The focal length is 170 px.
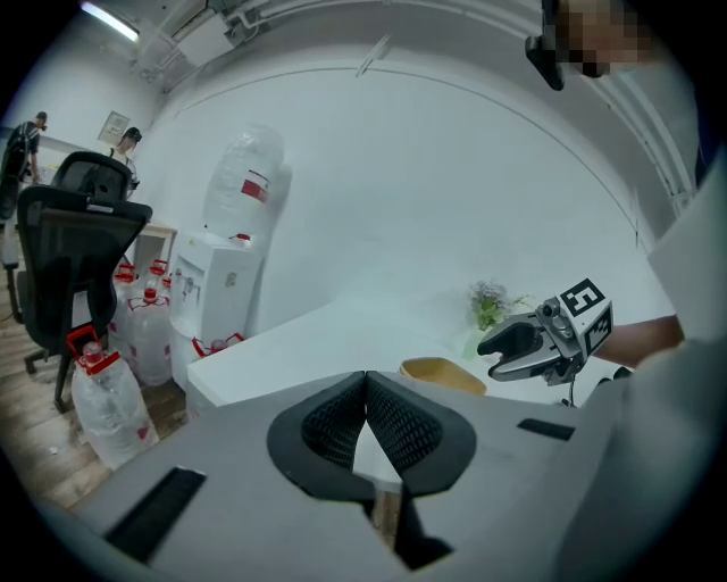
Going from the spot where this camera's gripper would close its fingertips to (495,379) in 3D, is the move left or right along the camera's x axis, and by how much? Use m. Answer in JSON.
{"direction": "right", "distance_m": 0.175}

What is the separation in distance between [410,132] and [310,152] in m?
0.507

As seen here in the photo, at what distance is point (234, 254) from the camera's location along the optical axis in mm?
608

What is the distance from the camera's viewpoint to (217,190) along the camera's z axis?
50.4 cm

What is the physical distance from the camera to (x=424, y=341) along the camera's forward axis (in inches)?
25.48

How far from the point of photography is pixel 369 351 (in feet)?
1.332

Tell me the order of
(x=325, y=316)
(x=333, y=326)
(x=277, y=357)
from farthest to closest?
1. (x=325, y=316)
2. (x=333, y=326)
3. (x=277, y=357)

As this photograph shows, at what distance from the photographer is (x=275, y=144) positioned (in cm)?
58.5

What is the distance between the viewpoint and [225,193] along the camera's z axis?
52.2 centimetres

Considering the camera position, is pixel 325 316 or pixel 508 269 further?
pixel 508 269

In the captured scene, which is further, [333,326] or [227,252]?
[227,252]

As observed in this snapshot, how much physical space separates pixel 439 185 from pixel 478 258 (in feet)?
1.192

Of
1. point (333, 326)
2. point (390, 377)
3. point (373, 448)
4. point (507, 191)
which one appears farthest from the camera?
point (507, 191)

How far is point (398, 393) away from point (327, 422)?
3.7 cm

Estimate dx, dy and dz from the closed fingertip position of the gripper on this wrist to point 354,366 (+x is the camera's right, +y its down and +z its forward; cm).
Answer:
(-2.6, 9.7, 20.8)

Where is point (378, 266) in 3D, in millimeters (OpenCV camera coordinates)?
(61, -97, 720)

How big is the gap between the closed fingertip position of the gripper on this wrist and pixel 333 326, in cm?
38.0

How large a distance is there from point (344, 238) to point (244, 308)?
1.999 ft

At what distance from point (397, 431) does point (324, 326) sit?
15.76 inches

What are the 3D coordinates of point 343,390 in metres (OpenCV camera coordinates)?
(-0.011, 0.054, 0.083)

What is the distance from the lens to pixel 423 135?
25.23 inches

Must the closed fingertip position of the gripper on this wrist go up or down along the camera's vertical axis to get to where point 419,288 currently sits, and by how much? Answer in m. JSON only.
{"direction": "up", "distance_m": 0.059}

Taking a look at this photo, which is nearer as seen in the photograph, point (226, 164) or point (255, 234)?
point (226, 164)

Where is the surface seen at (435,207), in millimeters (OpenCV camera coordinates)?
(306, -353, 666)

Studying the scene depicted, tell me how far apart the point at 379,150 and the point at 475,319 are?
2.914 ft

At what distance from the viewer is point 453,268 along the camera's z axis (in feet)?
2.218

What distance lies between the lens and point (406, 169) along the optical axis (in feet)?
2.194
